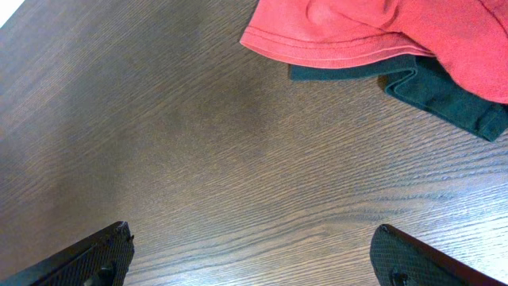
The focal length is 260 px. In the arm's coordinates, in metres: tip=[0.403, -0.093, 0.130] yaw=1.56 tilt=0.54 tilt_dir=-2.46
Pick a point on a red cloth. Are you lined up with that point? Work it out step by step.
Red cloth: at (327, 34)
Going straight down, the gripper lands at: (309, 179)
Error right in the image ≈ 0.015 m
Error up in the image ≈ 0.121 m
Image right, in the arm's axes = (cos(yaw), sin(yaw)) = (cos(1.56), sin(1.56)) = (0.011, 1.000)
Image up, in the arm's axes = (-sin(yaw), cos(yaw)) = (-1.000, 0.011)
Move = error right × image right + error up × image up = 0.015 × (0.011, 1.000) + 0.121 × (-1.000, 0.011) = (-0.121, 0.016) m
New position = tip + move = (0.403, -0.093) + (-0.121, 0.016) = (0.282, -0.077) m
Length of the move = √((-0.121)² + 0.016²) = 0.122 m
Lined up (within 0.02 m)? 0.122 ≥ 0.02, so no
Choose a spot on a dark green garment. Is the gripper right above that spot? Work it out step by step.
Dark green garment: at (421, 84)
Going straight down, the gripper lands at: (309, 179)
Error right in the image ≈ 0.081 m
Error up in the image ≈ 0.076 m
Image right, in the arm's axes = (cos(yaw), sin(yaw)) = (cos(1.56), sin(1.56)) = (0.011, 1.000)
Image up, in the arm's axes = (-sin(yaw), cos(yaw)) = (-1.000, 0.011)
Move = error right × image right + error up × image up = 0.081 × (0.011, 1.000) + 0.076 × (-1.000, 0.011) = (-0.075, 0.082) m
New position = tip + move = (0.403, -0.093) + (-0.075, 0.082) = (0.328, -0.011) m
Length of the move = √((-0.075)² + 0.082²) = 0.111 m
Lined up (within 0.02 m)? 0.111 ≥ 0.02, so no
